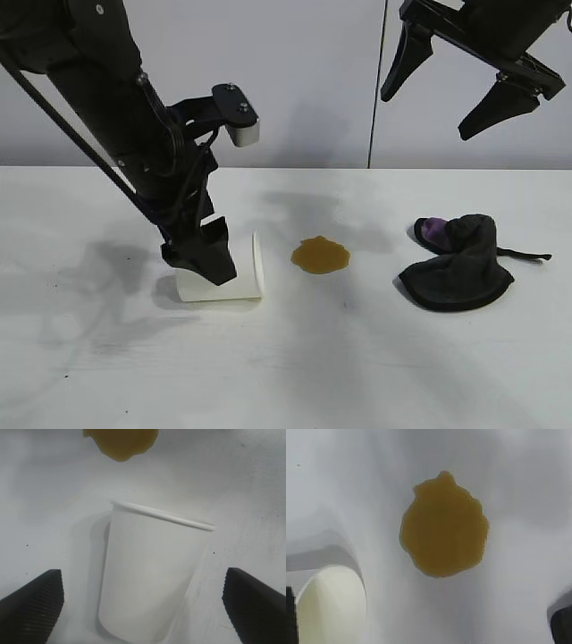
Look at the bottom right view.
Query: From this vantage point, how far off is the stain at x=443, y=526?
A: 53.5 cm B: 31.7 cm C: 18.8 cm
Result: B
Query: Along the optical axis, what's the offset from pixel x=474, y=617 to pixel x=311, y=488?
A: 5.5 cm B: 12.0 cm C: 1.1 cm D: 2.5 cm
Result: A
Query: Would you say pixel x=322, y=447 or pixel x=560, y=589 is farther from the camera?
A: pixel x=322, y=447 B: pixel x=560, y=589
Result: A
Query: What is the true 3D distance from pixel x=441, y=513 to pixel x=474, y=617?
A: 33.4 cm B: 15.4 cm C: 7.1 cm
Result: C
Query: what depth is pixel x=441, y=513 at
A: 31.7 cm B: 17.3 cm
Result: A
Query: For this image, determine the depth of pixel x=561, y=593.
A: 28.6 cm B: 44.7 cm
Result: A
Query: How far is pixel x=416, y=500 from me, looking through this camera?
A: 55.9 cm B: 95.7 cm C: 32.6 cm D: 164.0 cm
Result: C
